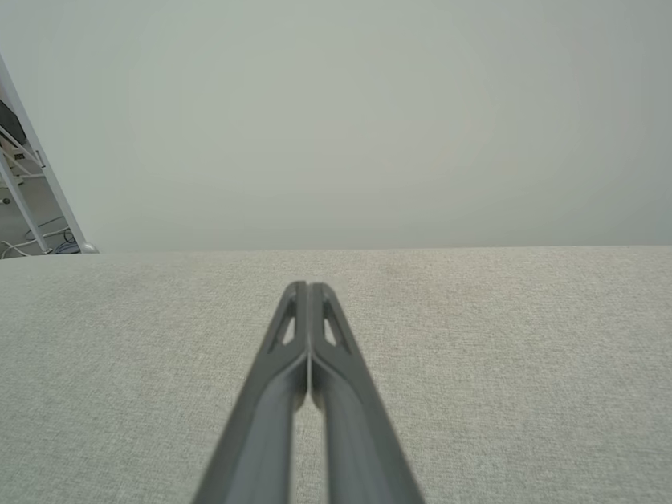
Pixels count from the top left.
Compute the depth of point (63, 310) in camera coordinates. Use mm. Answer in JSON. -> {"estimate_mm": 385}
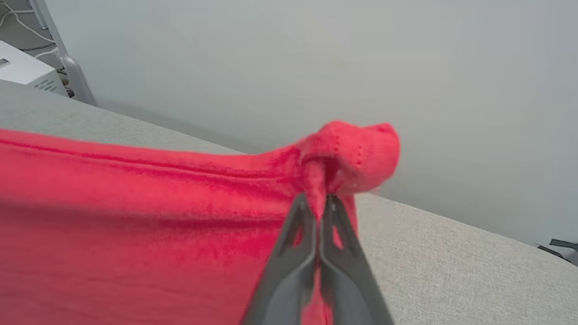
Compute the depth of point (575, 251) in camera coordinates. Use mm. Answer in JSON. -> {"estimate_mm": 601}
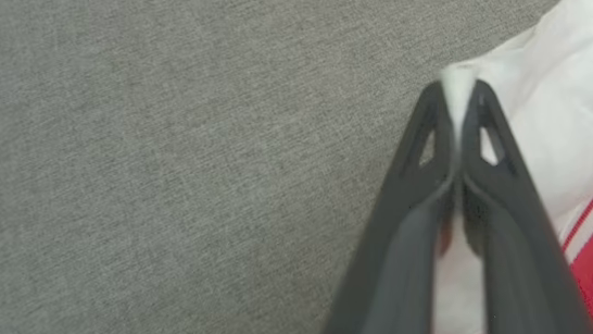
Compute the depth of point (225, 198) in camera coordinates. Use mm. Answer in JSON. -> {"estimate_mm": 214}
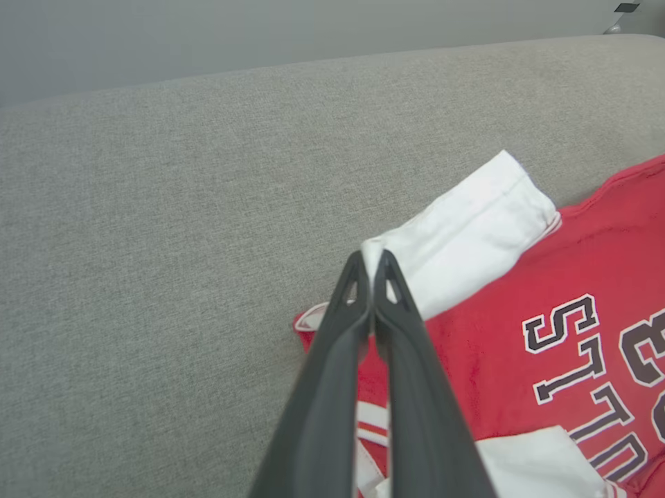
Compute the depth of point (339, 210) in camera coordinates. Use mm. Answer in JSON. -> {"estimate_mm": 244}
